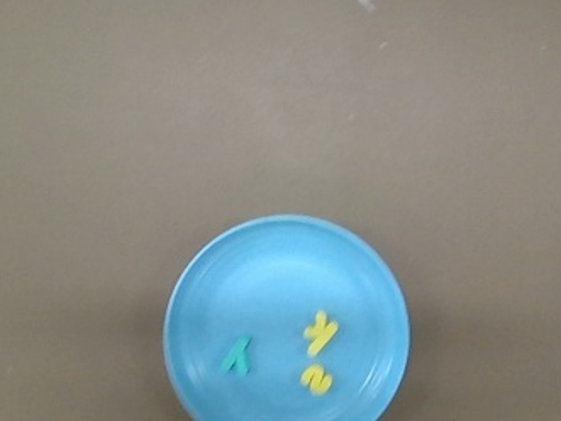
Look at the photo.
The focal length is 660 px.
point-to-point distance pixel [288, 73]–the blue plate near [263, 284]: 17.6 cm
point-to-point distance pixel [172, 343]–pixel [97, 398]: 8.8 cm
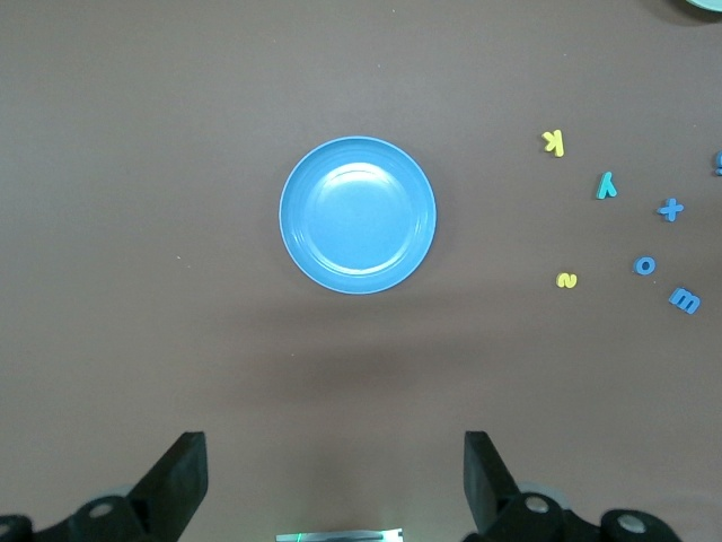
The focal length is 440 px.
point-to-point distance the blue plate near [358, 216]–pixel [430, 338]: 19.4 cm
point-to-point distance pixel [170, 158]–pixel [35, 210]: 19.6 cm
